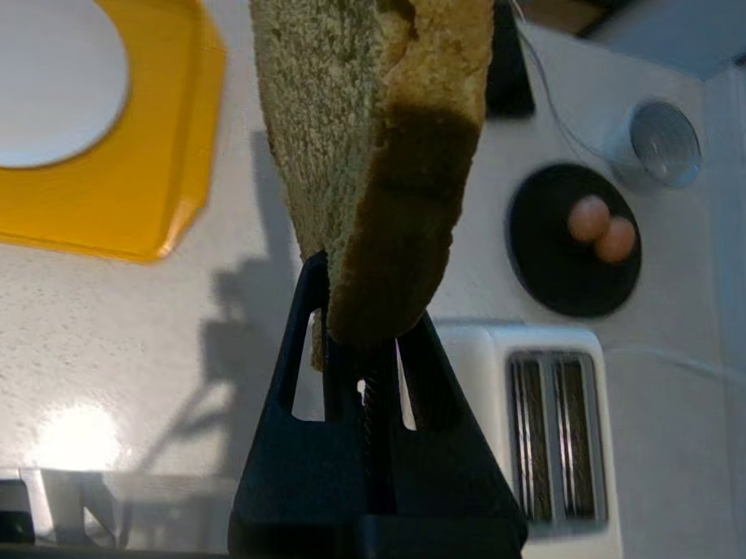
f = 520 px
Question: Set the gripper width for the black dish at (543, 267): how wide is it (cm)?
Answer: About 15.2cm

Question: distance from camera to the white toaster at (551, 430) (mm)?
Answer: About 423mm

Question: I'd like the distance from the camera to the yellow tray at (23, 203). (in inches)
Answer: About 18.6in

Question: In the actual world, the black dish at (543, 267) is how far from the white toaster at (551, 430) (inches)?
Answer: About 9.1in

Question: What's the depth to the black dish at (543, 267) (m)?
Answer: About 0.591m

